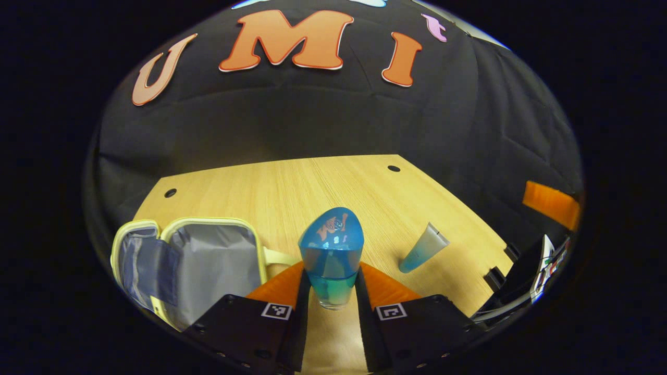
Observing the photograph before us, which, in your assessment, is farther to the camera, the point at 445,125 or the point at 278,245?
the point at 445,125

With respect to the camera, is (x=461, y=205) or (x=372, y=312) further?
(x=461, y=205)

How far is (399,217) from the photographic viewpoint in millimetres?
418

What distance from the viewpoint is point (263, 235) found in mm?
334

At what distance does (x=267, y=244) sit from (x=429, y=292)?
0.35 m

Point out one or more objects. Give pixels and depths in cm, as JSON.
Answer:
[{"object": "tube", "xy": [423, 248], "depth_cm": 21.7}, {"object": "small blue bottle", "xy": [331, 255], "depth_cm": 9.3}, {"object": "yellow handle", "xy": [279, 257], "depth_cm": 26.1}, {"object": "small suitcase", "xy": [208, 265], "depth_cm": 22.7}, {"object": "pale wooden worktop", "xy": [312, 182], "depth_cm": 54.0}]

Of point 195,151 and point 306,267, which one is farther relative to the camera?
point 195,151

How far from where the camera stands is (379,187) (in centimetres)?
54.0

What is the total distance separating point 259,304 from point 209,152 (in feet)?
2.05

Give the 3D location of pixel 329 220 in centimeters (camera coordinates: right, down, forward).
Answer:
(-0.3, 2.3, 11.0)

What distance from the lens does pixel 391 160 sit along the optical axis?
0.76 meters

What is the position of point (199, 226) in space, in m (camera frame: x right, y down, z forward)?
(-0.275, 0.085, 0.256)

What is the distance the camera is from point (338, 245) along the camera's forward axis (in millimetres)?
94

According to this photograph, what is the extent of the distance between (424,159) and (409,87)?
0.40 meters

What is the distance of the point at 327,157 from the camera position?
69.1 cm

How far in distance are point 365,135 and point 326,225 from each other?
642 millimetres

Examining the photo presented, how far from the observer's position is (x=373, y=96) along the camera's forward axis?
1.783 feet

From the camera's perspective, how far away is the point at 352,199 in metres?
0.47
